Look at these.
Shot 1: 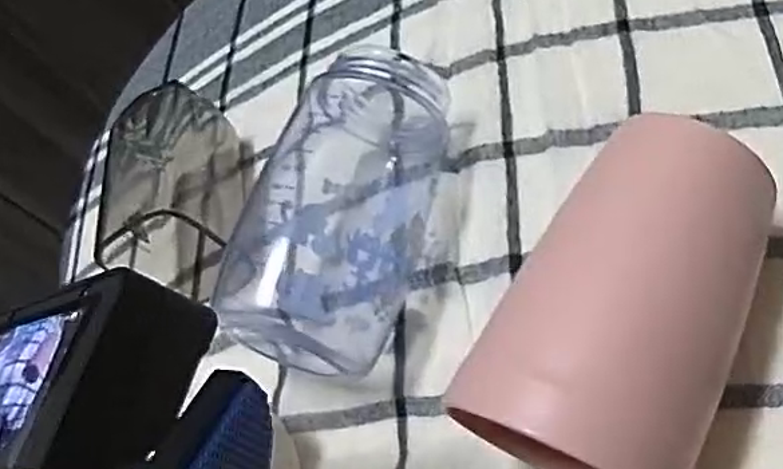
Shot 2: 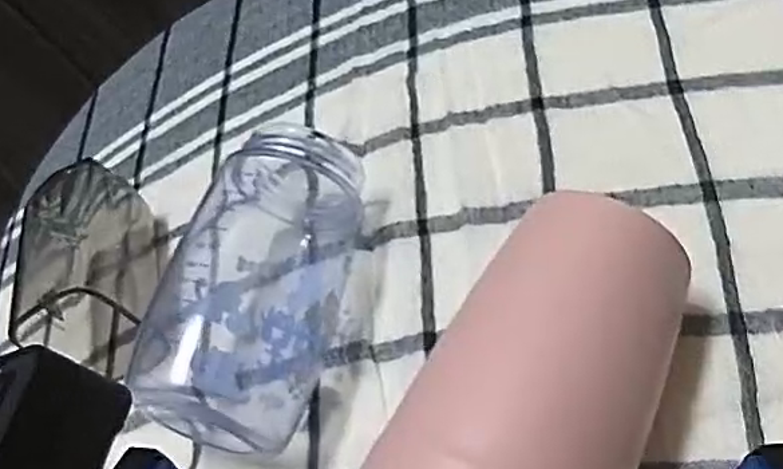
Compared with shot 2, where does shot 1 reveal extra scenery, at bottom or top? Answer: bottom
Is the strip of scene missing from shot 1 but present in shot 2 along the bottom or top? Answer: top
